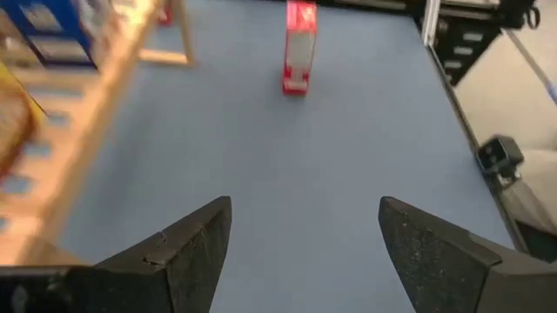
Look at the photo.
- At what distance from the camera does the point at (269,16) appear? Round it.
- 60 cm
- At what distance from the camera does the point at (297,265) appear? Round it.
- 32 cm
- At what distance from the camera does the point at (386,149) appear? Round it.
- 43 cm
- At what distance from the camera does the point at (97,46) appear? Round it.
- 22 cm
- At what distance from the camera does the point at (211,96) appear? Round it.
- 45 cm
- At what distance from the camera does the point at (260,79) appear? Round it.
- 49 cm
